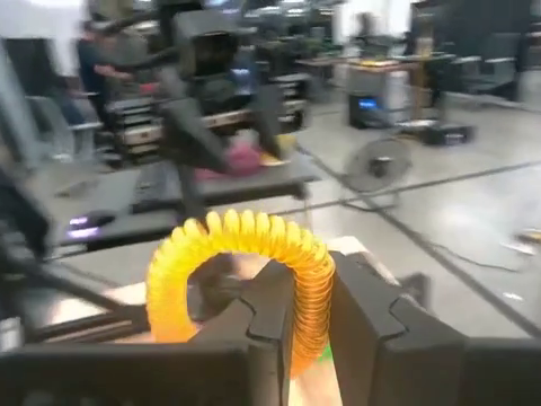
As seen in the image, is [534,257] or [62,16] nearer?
[534,257]

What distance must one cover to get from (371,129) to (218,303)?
4859 mm

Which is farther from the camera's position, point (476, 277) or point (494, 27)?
point (494, 27)

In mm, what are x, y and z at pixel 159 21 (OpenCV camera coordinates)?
(-111, -181, 365)

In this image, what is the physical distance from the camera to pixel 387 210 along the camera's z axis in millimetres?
2984

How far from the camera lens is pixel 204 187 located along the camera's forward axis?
3.542ft

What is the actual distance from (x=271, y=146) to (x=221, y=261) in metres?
0.475

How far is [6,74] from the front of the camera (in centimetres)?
421.7

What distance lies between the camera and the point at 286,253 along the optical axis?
89 millimetres

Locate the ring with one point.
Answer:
(221, 254)

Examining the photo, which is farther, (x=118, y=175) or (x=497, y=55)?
(x=497, y=55)

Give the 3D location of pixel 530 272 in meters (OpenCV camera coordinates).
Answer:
(1.515, 0.404, 2.096)

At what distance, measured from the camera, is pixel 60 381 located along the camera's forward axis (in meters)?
0.035

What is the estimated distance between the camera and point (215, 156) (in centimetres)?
29.1

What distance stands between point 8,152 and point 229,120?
17.257 ft

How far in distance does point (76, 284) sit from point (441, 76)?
4.854 m

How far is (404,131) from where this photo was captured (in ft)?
15.716

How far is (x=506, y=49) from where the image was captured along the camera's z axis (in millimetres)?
5279
